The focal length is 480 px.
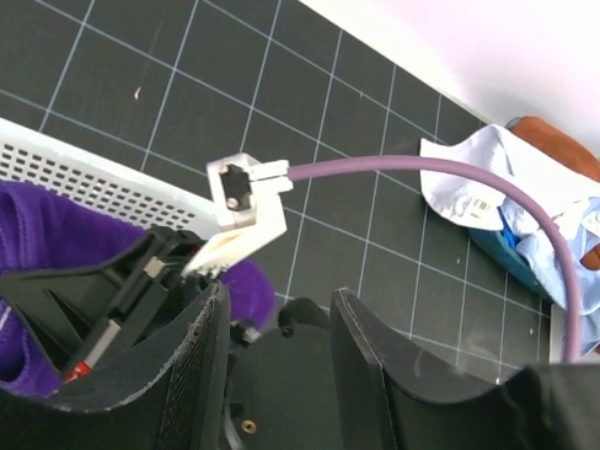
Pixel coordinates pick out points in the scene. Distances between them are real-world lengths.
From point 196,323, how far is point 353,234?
0.565 meters

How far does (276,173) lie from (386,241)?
469 millimetres

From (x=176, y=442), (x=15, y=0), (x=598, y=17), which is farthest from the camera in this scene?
(x=598, y=17)

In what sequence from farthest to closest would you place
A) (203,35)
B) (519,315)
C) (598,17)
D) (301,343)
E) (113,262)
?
(519,315)
(598,17)
(203,35)
(113,262)
(301,343)

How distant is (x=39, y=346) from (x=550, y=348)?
0.870m

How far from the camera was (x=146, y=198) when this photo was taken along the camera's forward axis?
0.426 metres

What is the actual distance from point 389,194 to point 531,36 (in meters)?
0.303

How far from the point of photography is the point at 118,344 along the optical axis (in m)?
0.241

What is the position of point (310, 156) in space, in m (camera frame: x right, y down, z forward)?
(0.014, -0.090, 0.647)

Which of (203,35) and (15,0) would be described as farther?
(203,35)

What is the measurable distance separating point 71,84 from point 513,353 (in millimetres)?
766

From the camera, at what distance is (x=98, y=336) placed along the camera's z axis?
24.7 cm

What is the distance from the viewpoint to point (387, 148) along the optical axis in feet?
2.395

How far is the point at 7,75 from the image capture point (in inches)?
18.16

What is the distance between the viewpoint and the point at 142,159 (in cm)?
52.0

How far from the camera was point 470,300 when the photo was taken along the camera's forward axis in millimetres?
774

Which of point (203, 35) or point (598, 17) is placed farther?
point (598, 17)

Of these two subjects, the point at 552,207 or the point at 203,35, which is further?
the point at 552,207

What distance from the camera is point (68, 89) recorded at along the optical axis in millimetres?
491

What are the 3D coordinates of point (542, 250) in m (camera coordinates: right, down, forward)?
(0.388, 0.041, 0.775)

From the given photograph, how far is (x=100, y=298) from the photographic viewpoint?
0.880 ft

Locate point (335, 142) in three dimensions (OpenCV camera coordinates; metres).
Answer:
(0.048, -0.115, 0.675)

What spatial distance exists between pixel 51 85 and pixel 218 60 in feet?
0.649
